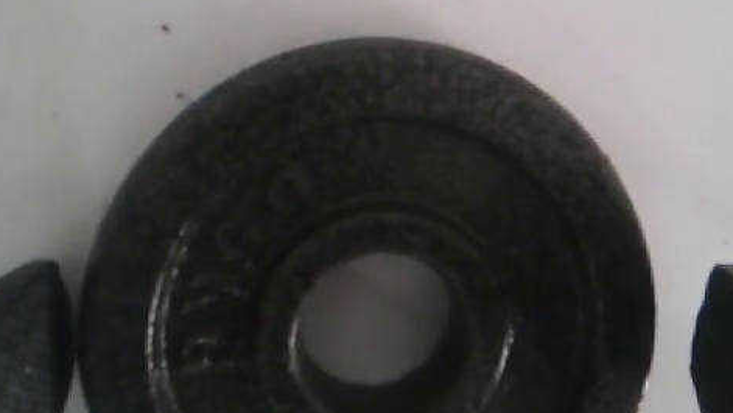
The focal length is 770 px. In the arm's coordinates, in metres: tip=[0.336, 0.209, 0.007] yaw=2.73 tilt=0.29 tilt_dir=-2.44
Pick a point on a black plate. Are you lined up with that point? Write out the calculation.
Black plate: at (375, 287)
Where the gripper would land: (371, 285)
Gap right in the image ≈ 0.000 m
Gap up in the image ≈ -0.001 m
Image right, in the arm's axes = (cos(yaw), sin(yaw)) = (cos(2.73), sin(2.73)) = (-0.916, 0.400)
Image up, in the arm's axes = (-sin(yaw), cos(yaw)) = (-0.400, -0.916)
Move = gap right × image right + gap up × image up = 0.000 × (-0.916, 0.400) + (-0.001) × (-0.400, -0.916) = (0.000, 0.001) m
Goal = tip + move = (0.336, 0.209) + (0.000, 0.001) = (0.336, 0.210) m
Distance to move = √(0.000² + 0.001²) = 0.001 m
Lined up (within 0.02 m)? 0.001 < 0.02, so yes
